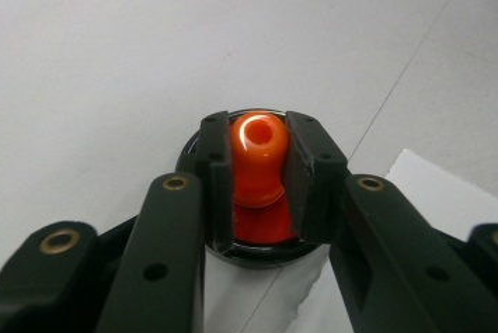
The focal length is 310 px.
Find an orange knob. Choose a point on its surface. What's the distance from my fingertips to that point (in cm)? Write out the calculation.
Where the fingertips would meet: pixel (249, 155), depth ≈ 10.8 cm
Orange knob: pixel (258, 135), depth ≈ 10.6 cm
Ahead = object depth - fingertip depth = 10.6 - 10.8 = -0.2 cm
Right of the fingertips ≈ 0.3 cm
Down from the fingertips ≈ -0.7 cm
Distance = sqrt(ahead^2 + right^2 + down^2) = sqrt((-0.2)^2 + 0.3^2 + (-0.7)^2) = 0.8 cm
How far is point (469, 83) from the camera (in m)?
0.16
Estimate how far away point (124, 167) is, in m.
0.14
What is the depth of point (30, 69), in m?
0.17
